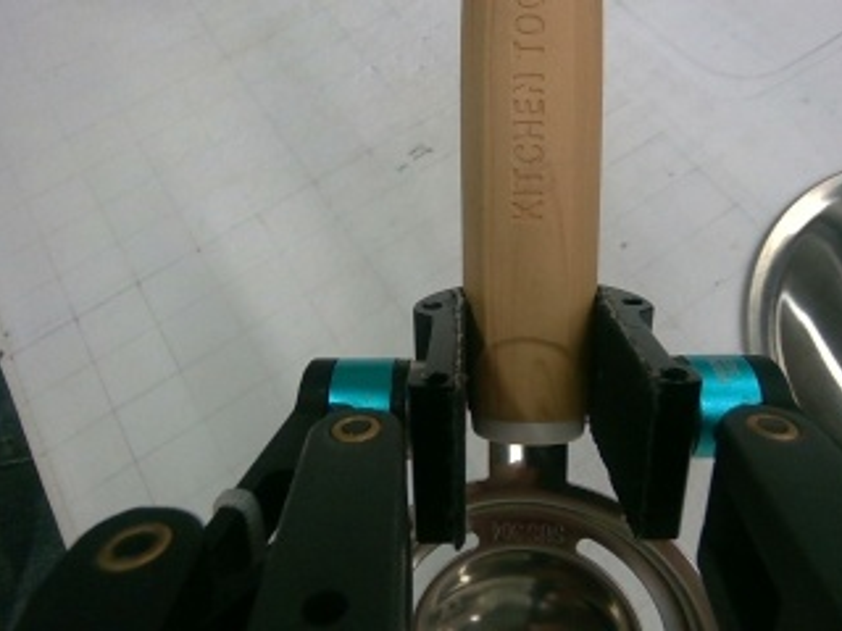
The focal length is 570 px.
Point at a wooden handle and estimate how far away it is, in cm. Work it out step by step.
Location: (532, 40)
Edges: (464, 222), (598, 222)
Size in the image = 598 − 464 = 134 px
Actual size ≈ 2.3 cm
Distance from the camera = focal length × actual size ÷ size in the image = 570 × 2.3 ÷ 134 = 9.8 cm
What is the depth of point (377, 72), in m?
0.234
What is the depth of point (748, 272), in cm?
19.2
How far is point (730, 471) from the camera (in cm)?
6.6
